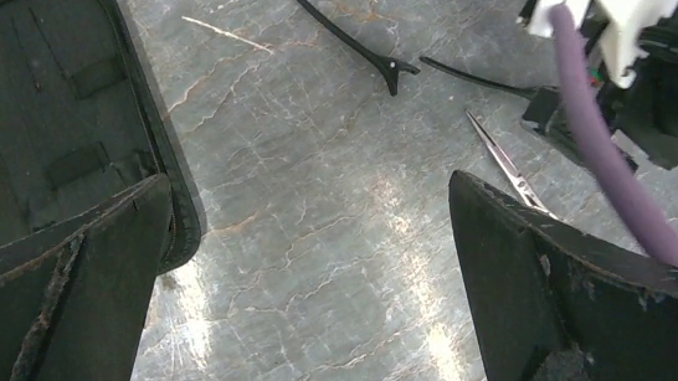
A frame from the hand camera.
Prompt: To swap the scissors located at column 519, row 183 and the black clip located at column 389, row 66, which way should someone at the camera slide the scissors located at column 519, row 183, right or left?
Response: Left.

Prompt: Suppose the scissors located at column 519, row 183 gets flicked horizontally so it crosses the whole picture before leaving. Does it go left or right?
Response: Left.

